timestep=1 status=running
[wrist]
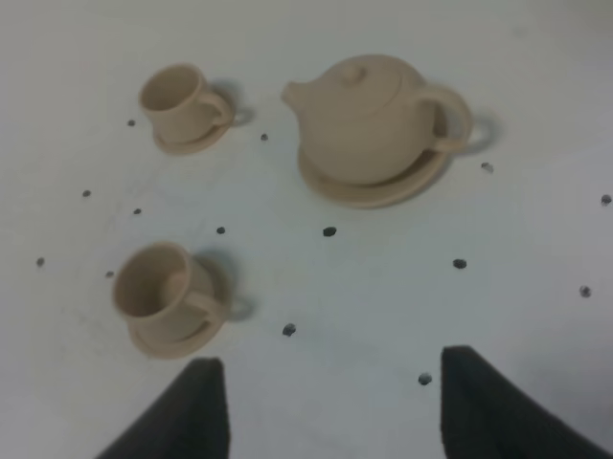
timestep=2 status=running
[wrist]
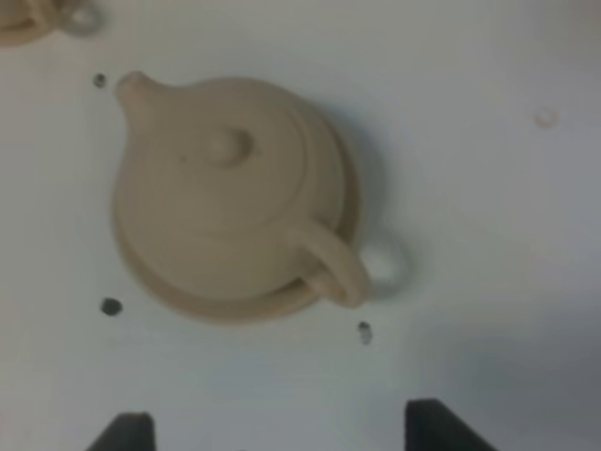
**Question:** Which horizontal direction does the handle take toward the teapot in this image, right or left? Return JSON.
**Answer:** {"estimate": "left"}

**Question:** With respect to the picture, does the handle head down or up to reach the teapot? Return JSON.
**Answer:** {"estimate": "up"}

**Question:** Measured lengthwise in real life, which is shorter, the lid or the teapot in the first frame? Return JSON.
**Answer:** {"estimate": "lid"}

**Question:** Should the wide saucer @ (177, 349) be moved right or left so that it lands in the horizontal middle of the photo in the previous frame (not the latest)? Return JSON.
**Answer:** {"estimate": "right"}

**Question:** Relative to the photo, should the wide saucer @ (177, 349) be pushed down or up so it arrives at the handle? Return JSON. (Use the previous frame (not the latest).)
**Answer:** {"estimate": "up"}

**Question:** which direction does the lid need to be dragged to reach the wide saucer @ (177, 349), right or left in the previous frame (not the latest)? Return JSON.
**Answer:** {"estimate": "left"}

